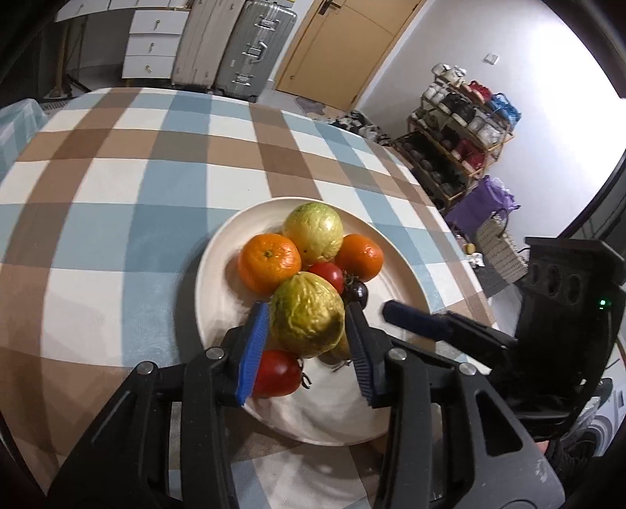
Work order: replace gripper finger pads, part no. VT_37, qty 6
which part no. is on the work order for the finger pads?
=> The part number is VT_37.
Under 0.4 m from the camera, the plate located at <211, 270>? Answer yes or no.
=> yes
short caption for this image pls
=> Gripper over a plate of mixed produce
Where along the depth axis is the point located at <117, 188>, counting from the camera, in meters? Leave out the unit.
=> 0.183
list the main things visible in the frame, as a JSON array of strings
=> ["plate", "yellow-green fruits", "orange fruits", "tomatoes", "checked tablecloth", "gripper", "suitcases", "white drawers", "door", "shoe rack", "shoes", "purple bag"]
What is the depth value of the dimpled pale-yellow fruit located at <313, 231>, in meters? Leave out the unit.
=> 0.193
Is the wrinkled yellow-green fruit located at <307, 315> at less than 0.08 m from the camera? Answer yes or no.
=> no
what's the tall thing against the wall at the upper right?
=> a shoe rack full of shoes
